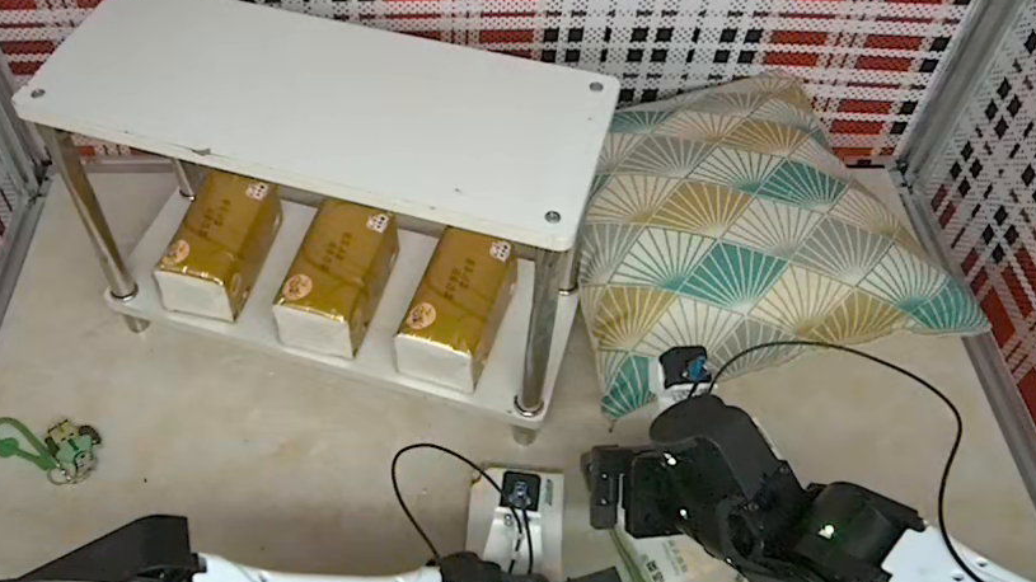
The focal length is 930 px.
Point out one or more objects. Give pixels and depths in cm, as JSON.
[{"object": "green gold patterned cushion", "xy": [727, 220], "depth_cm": 95.3}, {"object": "green figure keychain", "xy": [68, 453], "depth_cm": 95.4}, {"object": "white two-tier shelf", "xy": [401, 212], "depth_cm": 73.9}]
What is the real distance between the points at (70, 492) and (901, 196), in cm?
106.5
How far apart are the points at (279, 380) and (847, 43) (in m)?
0.803
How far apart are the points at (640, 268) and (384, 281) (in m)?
0.276
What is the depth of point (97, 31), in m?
0.876
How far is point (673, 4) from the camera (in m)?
1.119
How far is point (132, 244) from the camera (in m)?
1.070
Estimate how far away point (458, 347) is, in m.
0.895
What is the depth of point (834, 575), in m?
0.553
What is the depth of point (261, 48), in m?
0.864
